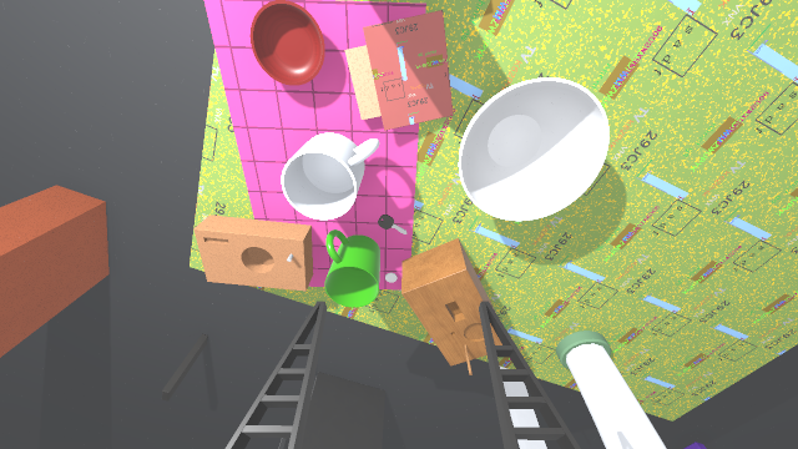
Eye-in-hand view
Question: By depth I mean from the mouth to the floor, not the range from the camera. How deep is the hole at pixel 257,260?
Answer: 2 cm

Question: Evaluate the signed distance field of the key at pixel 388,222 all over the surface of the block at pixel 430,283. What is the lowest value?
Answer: 4 cm

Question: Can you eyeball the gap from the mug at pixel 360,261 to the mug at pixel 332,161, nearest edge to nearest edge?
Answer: 4 cm

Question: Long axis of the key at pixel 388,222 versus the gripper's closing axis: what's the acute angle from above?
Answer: 34°

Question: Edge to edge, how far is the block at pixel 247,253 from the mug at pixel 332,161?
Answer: 6 cm

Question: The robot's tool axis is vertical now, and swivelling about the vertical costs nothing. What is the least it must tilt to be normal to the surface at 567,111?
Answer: 52°

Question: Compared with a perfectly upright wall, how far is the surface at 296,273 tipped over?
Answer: 90°

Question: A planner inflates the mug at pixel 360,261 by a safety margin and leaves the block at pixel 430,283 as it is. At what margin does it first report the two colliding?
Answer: 3 cm

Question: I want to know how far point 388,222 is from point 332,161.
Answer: 12 cm

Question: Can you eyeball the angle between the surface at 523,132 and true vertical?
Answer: 90°

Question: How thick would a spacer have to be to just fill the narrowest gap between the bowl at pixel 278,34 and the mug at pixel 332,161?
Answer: 6 cm

